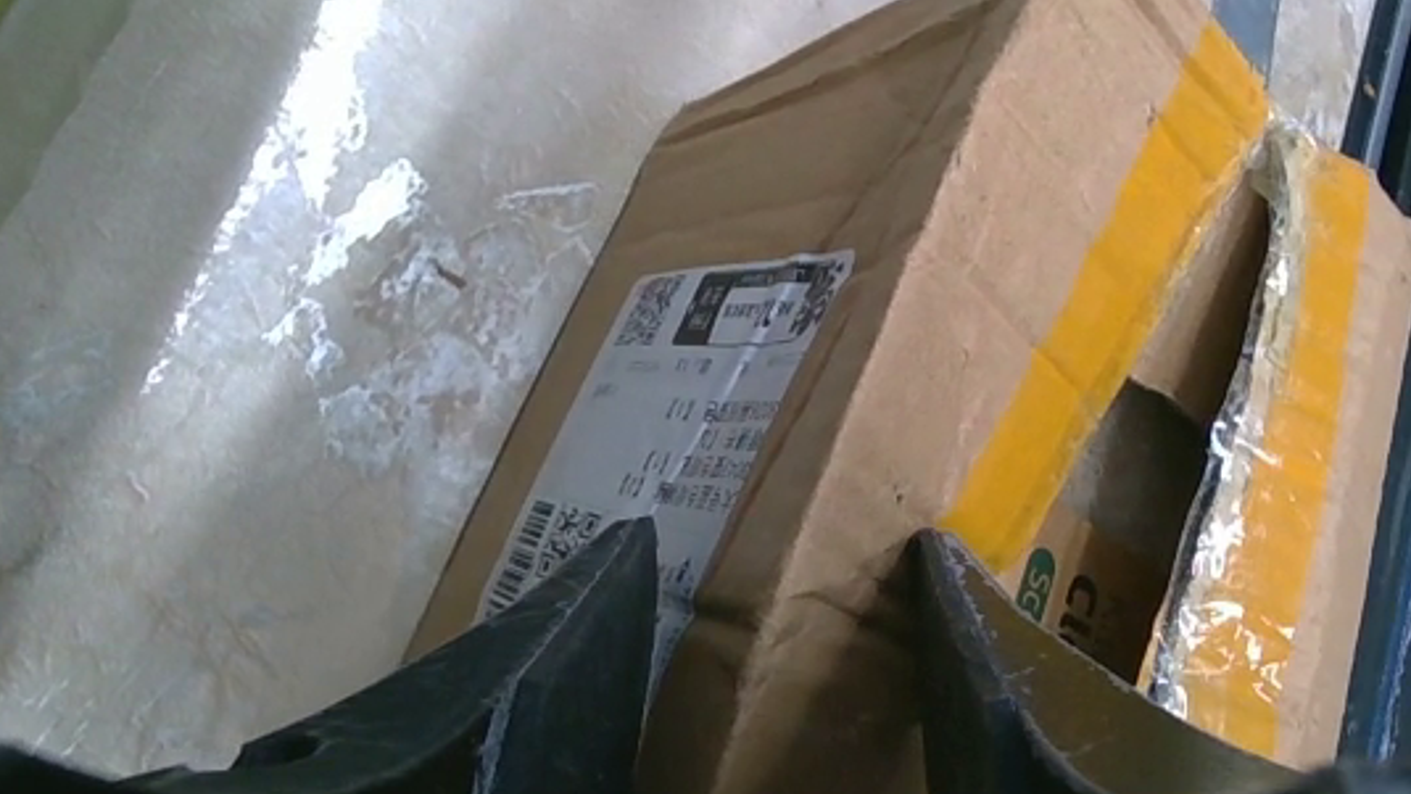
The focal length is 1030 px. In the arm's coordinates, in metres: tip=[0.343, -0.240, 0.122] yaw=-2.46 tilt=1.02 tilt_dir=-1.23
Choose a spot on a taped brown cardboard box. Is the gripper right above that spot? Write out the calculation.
Taped brown cardboard box: pixel (979, 183)
Spot straight below the gripper: (780, 547)
Gap right in the image ≈ 0.016 m
Gap up in the image ≈ 0.050 m
Image right, in the arm's axes = (cos(yaw), sin(yaw)) = (cos(-2.46), sin(-2.46)) = (-0.777, -0.630)
Image up, in the arm's axes = (-sin(yaw), cos(yaw)) = (0.630, -0.777)
Move = gap right * image right + gap up * image up = 0.016 * (-0.777, -0.630) + 0.050 * (0.630, -0.777) = (0.019, -0.049) m
New position = tip + move = (0.343, -0.240) + (0.019, -0.049) = (0.362, -0.289) m
Length of the move = sqrt(0.019^2 + (-0.049)^2) = 0.053 m
Lined up (within 0.02 m)? 0.053 >= 0.02, so no
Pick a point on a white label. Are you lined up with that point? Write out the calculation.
White label: pixel (676, 423)
Spot straight below the gripper: (780, 547)
Gap right in the image ≈ -0.008 m
Gap up in the image ≈ 0.019 m
Image right, in the arm's axes = (cos(yaw), sin(yaw)) = (cos(-2.46), sin(-2.46)) = (-0.777, -0.630)
Image up, in the arm's axes = (-sin(yaw), cos(yaw)) = (0.630, -0.777)
Move = gap right * image right + gap up * image up = -0.008 * (-0.777, -0.630) + 0.019 * (0.630, -0.777) = (0.018, -0.010) m
New position = tip + move = (0.343, -0.240) + (0.018, -0.010) = (0.361, -0.250) m
Length of the move = sqrt(0.018^2 + (-0.010)^2) = 0.021 m
Lined up (within 0.02 m)? 0.021 >= 0.02, so no
